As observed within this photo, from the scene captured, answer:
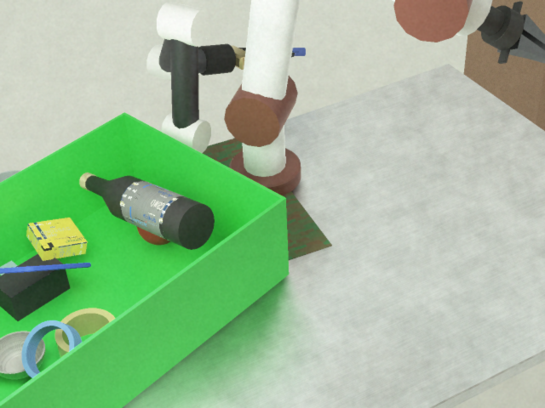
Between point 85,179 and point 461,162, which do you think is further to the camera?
point 461,162

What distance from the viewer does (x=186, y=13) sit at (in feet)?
5.18

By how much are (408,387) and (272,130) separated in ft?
1.74

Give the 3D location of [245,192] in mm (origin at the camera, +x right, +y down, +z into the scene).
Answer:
(-45, -19, 1566)

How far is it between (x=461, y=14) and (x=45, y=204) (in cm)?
80.3

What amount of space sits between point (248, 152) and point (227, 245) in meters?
0.36

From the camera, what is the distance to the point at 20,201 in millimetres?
1611

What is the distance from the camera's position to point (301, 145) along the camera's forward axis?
1.91m

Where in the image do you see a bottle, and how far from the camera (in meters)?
(154,209), 1.488 meters

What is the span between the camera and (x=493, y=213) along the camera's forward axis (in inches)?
67.66

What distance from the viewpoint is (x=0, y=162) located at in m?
3.47

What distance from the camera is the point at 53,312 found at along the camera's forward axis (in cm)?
155.9

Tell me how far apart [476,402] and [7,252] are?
1419 mm

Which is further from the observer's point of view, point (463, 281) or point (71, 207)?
point (71, 207)

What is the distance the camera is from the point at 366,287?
158.1cm

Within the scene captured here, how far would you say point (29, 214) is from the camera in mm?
1639

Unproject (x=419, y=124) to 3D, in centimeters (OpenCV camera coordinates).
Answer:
(30.8, -16.7, 195.3)
